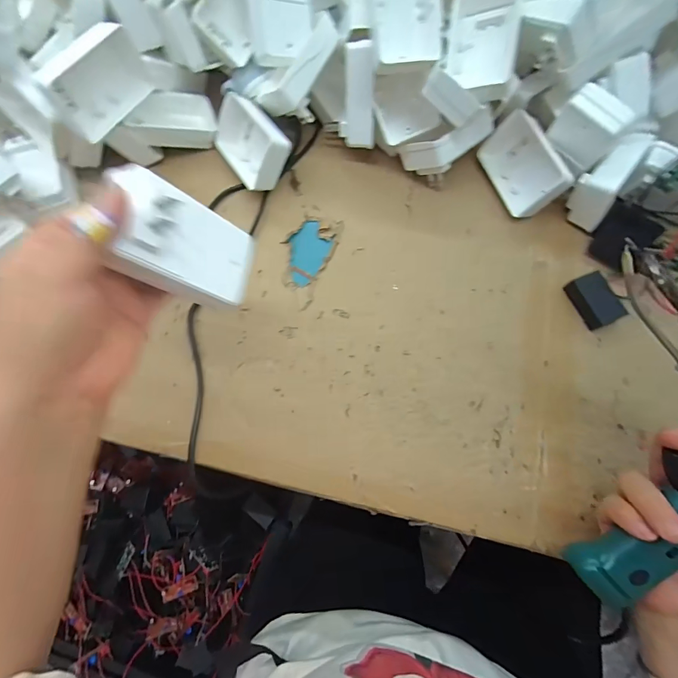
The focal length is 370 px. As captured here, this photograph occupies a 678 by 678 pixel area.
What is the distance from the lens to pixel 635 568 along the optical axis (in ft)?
0.783

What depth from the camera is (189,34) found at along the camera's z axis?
0.350 meters

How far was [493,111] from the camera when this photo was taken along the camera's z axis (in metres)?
0.371

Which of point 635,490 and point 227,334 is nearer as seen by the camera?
point 635,490

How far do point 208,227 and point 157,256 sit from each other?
0.132ft

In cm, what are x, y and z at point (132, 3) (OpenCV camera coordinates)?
(-18.4, -29.9, 33.4)

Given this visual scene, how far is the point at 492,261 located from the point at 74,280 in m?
0.342

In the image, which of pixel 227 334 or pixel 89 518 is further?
pixel 89 518

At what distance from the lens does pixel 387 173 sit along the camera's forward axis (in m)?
0.404

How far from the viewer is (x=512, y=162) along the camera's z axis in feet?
1.294

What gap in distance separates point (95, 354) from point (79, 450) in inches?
2.16

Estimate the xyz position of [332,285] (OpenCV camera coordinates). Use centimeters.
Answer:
(-0.6, -5.1, 35.9)

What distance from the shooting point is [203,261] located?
0.229m

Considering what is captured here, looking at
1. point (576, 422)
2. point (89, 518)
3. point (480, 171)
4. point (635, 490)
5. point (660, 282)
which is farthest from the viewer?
point (89, 518)

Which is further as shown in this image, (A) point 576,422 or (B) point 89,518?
(B) point 89,518

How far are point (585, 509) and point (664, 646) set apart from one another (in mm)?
88

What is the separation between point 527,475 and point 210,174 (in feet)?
1.402

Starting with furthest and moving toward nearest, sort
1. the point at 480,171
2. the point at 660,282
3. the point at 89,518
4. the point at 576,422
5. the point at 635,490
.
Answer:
the point at 89,518 > the point at 480,171 > the point at 576,422 > the point at 635,490 > the point at 660,282

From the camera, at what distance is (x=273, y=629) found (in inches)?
15.97

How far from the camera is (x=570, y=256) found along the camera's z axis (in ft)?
1.209

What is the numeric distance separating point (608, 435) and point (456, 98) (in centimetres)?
31.4

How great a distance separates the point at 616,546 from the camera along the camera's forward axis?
0.791ft

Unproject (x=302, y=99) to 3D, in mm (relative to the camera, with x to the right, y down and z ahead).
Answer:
(-35, -229, 359)
